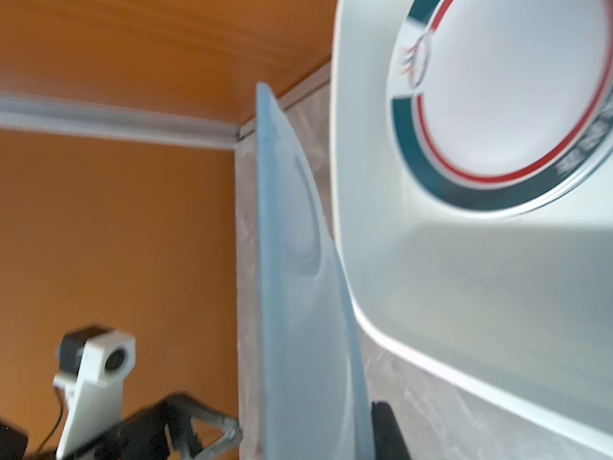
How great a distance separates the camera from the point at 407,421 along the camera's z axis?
39.1cm

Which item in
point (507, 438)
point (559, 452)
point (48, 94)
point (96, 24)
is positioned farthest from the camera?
point (48, 94)

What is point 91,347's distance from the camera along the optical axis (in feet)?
1.038

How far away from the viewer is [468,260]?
311 millimetres

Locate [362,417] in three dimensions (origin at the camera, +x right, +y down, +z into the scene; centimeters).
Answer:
(1.1, 3.4, 7.5)

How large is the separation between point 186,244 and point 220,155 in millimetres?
200

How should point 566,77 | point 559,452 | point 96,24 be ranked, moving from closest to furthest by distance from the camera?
point 566,77
point 559,452
point 96,24

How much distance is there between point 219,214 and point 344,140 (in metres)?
0.583

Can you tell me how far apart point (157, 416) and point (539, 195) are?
1.168ft

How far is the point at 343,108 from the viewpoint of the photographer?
33.4cm

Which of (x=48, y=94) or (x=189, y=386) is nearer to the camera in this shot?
(x=48, y=94)

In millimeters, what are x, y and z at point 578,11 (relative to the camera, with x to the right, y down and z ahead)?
(168, -126, 207)

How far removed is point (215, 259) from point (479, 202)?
2.264ft

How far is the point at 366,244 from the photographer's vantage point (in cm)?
33.8

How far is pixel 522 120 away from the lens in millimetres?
243

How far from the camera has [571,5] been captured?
0.210 meters

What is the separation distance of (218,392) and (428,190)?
0.721 metres

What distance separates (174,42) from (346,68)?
0.975 ft

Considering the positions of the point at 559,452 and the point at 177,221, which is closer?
the point at 559,452

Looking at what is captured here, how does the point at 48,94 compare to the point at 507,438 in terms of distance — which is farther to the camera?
the point at 48,94

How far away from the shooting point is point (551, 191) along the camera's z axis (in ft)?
0.691

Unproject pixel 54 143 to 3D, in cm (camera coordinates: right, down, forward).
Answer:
(-46.4, -15.4, 75.3)

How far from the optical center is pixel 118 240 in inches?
31.16
